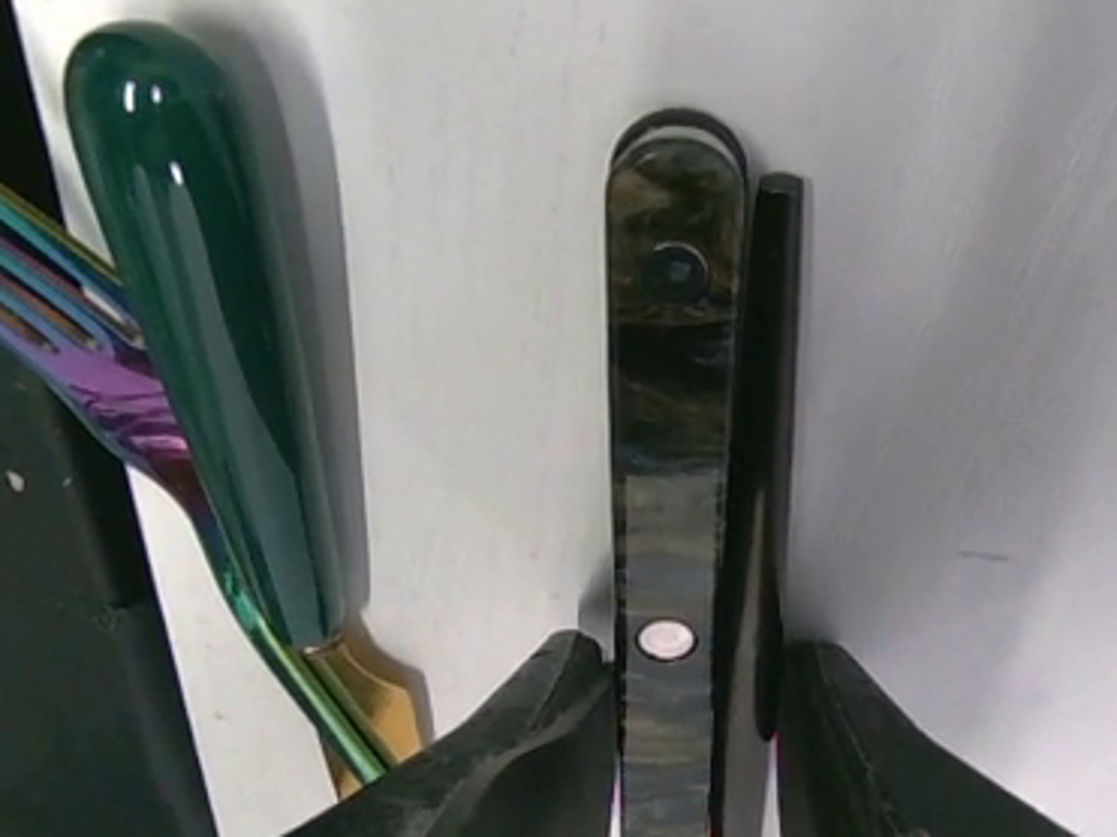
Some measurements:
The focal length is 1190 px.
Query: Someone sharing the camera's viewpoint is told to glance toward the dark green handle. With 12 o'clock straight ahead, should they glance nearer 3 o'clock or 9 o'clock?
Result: 9 o'clock
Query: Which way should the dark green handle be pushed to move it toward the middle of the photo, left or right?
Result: right
